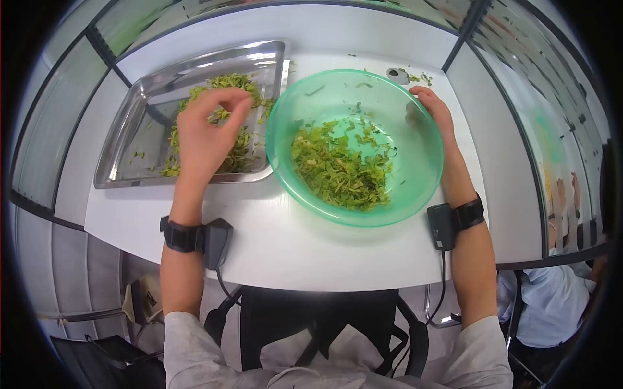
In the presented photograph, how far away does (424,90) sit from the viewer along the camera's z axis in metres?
0.246

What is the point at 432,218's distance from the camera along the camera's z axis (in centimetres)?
24.8

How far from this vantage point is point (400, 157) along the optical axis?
0.979 ft

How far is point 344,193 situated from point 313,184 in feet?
0.145

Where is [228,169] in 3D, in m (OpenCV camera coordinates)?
(-0.132, -0.032, 0.291)

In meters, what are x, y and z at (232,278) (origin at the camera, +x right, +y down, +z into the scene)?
(-0.127, 0.142, 0.278)

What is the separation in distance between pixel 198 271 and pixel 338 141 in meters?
0.291

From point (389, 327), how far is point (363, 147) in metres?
0.535

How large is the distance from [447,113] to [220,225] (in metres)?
0.364

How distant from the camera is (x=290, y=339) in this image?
37.3cm

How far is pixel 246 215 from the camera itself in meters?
0.283

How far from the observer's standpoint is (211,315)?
340mm

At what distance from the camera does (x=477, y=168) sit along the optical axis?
29.9 cm

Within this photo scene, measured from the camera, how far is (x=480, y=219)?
0.691 ft

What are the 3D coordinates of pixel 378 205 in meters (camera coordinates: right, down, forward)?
(0.091, 0.022, 0.265)

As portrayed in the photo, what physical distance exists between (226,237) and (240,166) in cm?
12.0

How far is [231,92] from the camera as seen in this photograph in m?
0.188

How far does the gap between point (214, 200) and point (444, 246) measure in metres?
0.355
